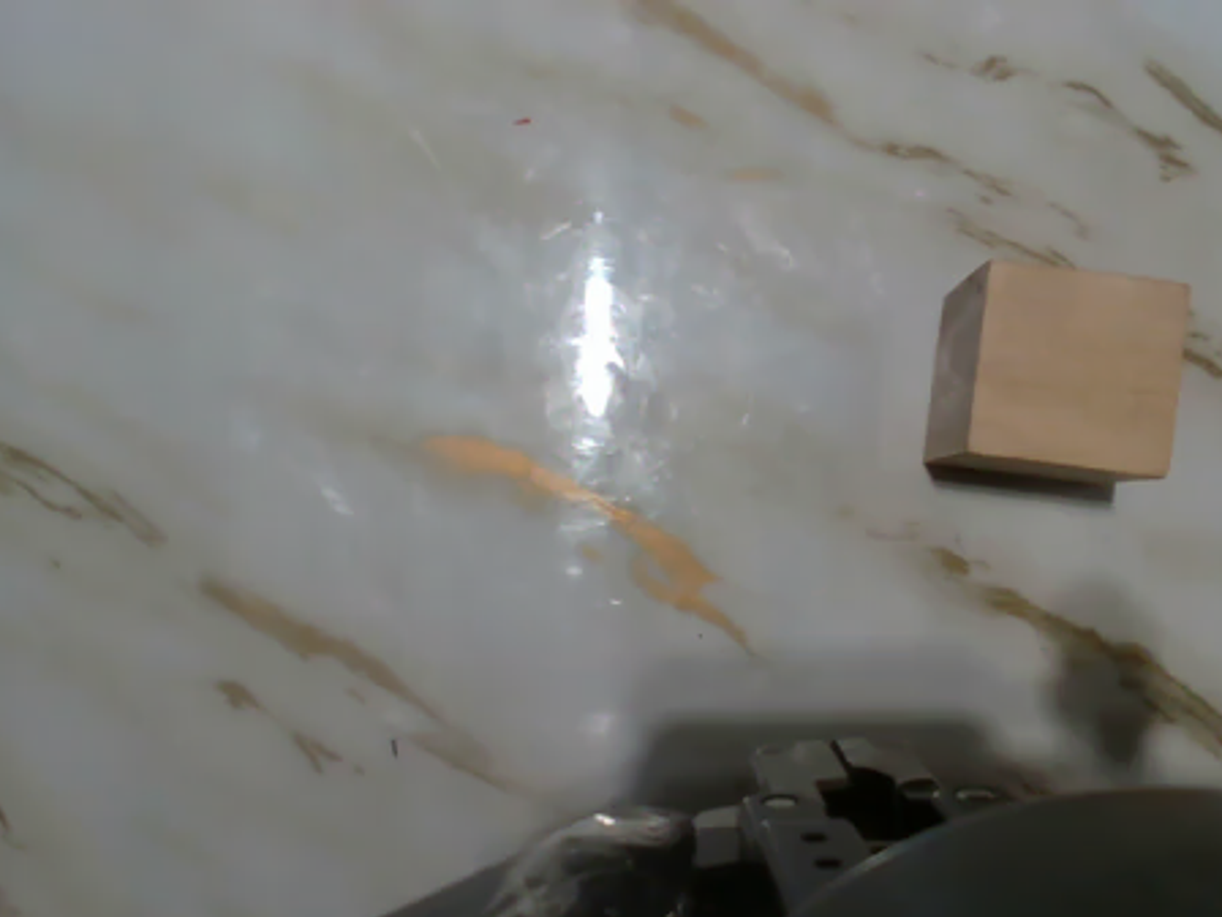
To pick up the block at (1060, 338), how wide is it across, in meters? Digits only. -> 0.062
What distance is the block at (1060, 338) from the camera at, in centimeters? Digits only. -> 31.4
